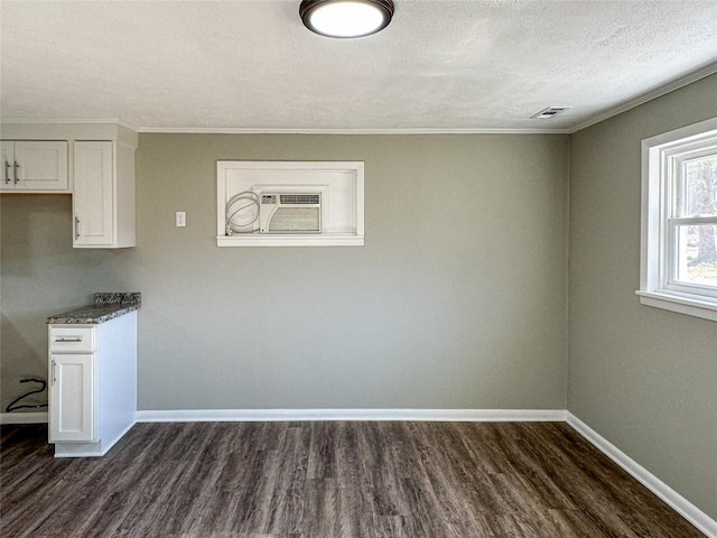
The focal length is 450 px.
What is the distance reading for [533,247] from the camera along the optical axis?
3.73 meters

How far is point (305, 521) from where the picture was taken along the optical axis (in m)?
2.39

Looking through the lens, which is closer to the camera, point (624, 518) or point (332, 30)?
point (332, 30)

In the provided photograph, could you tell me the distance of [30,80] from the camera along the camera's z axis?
2.51 metres

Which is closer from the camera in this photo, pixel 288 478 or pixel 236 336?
pixel 288 478

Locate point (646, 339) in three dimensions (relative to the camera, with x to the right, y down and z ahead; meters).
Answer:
(1.76, 0.43, 2.76)

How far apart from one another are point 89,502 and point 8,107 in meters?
2.56

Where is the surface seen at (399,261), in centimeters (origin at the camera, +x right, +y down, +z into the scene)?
(34, -6, 372)

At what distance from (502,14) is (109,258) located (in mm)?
3312

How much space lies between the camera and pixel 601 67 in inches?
90.7

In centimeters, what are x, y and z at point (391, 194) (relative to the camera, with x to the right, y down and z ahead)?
(27, -61, 371)

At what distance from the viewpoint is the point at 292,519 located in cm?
241

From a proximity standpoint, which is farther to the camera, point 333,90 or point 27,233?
point 27,233

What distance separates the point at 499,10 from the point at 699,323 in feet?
6.19

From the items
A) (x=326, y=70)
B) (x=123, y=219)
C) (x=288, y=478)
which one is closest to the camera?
(x=326, y=70)

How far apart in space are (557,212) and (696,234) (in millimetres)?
1216

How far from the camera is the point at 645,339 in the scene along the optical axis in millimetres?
2770

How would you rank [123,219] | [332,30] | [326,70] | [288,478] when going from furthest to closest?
[123,219] > [288,478] > [326,70] > [332,30]

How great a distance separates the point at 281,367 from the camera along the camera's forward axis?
373 centimetres

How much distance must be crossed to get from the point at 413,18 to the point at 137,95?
1.87 m

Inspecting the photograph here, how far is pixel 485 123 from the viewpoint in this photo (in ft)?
11.4

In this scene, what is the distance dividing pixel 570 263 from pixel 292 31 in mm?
2862

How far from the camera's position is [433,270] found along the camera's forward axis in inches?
147
